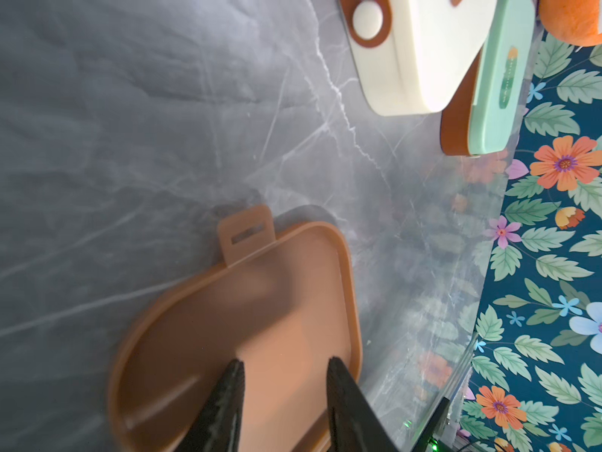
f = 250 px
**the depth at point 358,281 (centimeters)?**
~15.2 cm

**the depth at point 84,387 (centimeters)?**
~6.3 cm

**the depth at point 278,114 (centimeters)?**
~8.9 cm

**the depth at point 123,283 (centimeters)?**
~6.5 cm

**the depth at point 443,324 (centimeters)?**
~32.9 cm

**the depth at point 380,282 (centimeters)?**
~17.5 cm

